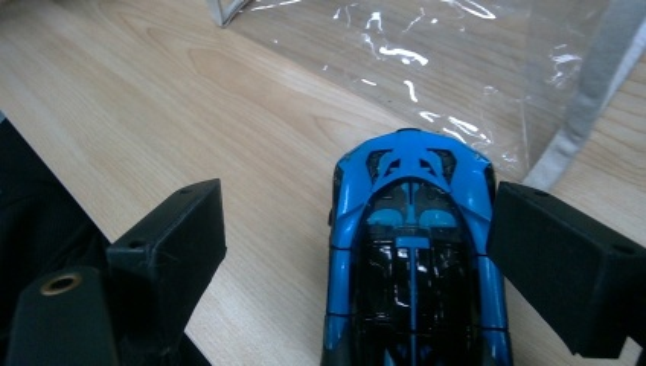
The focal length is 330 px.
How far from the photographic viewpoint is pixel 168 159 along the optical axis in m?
0.205

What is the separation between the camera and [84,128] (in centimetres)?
23.4

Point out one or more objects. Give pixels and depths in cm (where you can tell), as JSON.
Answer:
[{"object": "table", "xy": [189, 98], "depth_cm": 22.5}, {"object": "clear bag", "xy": [457, 69]}, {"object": "toy car", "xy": [415, 252], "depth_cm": 11.5}]

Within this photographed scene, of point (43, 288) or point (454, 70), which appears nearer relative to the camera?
point (43, 288)

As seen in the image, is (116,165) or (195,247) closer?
(195,247)

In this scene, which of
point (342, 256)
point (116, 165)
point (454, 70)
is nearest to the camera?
point (342, 256)

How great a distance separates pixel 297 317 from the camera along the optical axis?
146 millimetres

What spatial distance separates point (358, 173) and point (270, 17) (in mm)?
166

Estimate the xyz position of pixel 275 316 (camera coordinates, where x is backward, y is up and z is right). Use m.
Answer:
(-0.148, -0.060, -0.021)

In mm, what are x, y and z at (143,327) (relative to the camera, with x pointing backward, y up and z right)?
(-64, -28, -35)

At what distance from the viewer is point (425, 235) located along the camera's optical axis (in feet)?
0.398

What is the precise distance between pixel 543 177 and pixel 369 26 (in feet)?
0.471

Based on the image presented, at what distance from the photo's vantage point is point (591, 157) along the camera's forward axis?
151 mm

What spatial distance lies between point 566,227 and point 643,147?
12.6cm

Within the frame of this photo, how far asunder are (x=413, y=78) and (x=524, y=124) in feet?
0.210

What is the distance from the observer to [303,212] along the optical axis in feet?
0.554

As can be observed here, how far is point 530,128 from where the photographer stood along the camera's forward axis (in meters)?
0.163

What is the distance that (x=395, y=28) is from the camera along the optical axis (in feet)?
0.704
